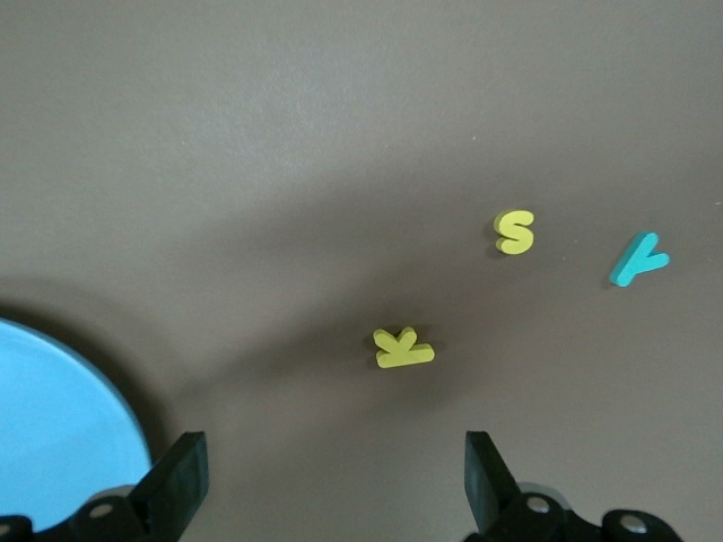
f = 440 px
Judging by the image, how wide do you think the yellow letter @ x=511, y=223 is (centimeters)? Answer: 2.0 cm
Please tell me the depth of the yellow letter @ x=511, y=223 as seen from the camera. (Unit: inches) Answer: 9.6 in
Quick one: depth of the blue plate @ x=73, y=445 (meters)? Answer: 0.247 m
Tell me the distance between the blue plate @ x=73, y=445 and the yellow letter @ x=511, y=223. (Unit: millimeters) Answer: 277 mm
